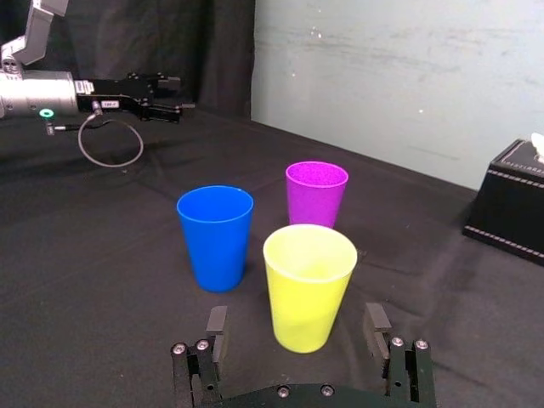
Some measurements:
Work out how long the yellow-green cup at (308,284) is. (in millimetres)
94 mm or so.

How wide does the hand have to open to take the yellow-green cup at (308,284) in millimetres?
That'd be about 55 mm.

